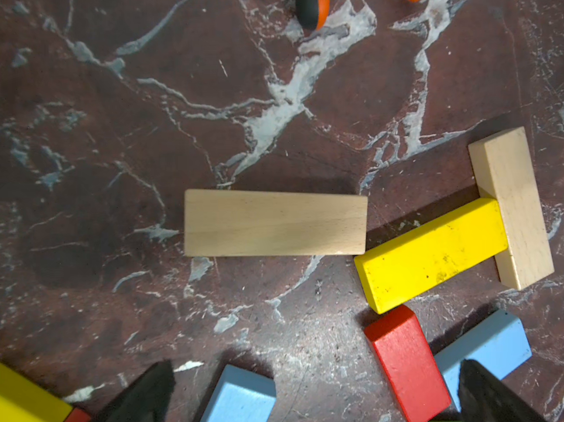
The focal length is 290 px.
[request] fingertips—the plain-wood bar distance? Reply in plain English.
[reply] The plain-wood bar lies roughly 0.068 m from the fingertips.
